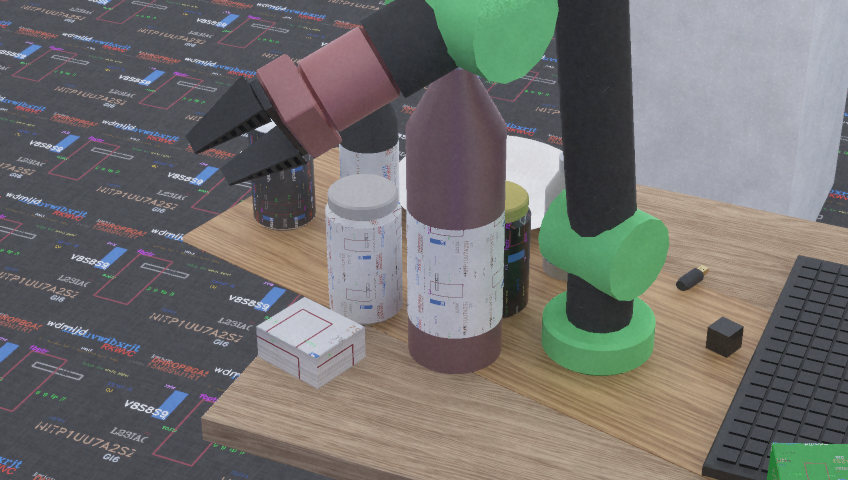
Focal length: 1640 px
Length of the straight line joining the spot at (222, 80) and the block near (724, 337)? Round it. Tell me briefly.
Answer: Around 252 cm.
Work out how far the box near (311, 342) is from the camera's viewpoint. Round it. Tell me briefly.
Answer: Looks like 149 cm.
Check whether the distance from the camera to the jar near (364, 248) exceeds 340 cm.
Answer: no
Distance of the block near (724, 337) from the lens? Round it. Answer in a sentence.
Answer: That's 152 cm.
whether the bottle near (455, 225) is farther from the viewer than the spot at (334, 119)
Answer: yes
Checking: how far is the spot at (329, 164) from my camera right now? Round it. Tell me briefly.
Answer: 184 cm or so.
